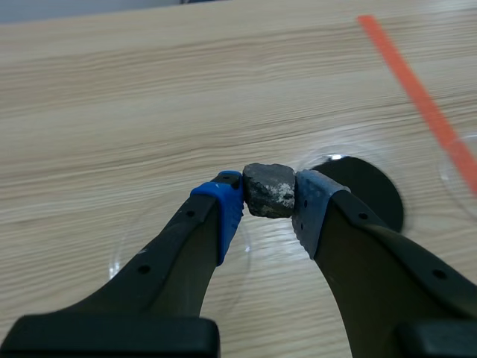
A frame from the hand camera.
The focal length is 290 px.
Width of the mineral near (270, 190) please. 0.023 metres.
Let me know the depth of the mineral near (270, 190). 0.128 metres.
